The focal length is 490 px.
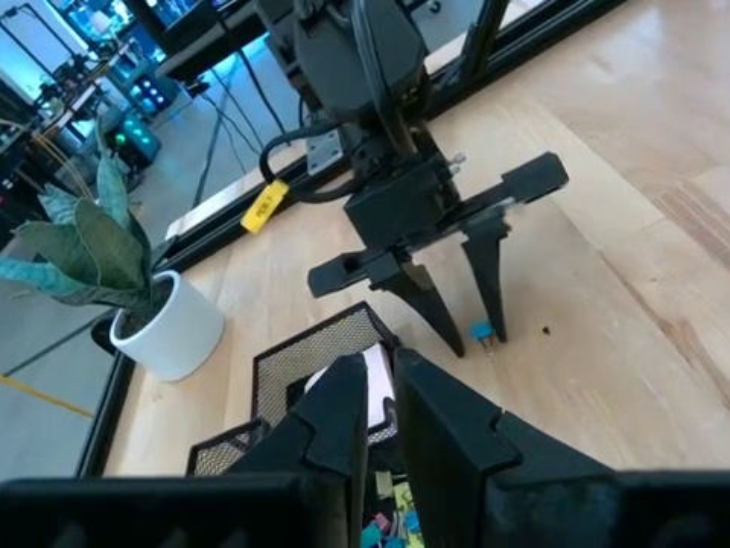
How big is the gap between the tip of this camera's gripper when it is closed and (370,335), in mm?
261

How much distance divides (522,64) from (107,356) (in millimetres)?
2756

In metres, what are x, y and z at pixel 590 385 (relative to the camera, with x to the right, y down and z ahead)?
(0.129, 0.064, 0.291)

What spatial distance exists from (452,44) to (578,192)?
38.7 centimetres

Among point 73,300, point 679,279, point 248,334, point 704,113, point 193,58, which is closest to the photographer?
point 679,279

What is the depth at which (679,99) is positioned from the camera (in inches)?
15.88

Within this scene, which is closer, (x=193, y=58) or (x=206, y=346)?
(x=206, y=346)

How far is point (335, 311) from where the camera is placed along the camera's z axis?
45.6 centimetres

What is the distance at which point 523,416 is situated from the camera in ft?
0.981

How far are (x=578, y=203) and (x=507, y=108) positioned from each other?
0.181m

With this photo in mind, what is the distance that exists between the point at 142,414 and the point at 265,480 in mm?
545

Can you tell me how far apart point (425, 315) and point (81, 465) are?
392 mm

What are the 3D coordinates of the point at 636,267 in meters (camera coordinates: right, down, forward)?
(0.173, -0.004, 0.326)

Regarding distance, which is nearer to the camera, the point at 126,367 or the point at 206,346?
the point at 206,346

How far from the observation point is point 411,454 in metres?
0.092

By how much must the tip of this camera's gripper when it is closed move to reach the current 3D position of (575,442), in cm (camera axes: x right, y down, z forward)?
(11.2, 7.1, 16.5)

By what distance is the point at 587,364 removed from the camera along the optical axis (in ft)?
0.984

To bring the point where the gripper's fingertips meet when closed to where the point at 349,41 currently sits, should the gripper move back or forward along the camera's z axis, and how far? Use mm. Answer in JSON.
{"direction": "forward", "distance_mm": 160}

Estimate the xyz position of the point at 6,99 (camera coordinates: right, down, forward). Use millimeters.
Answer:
(-3137, -1528, 4068)

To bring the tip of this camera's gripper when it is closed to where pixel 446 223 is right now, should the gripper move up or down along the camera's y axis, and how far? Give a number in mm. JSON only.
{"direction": "up", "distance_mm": 52}

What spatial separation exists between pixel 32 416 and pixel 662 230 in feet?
10.585

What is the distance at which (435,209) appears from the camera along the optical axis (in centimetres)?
29.3

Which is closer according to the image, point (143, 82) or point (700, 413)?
point (700, 413)

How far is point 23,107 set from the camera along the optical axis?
13.650 feet

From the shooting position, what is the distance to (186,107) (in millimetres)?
5186

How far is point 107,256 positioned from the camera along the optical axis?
41.9 centimetres

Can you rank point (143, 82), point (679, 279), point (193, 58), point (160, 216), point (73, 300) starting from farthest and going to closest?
point (143, 82), point (160, 216), point (193, 58), point (73, 300), point (679, 279)
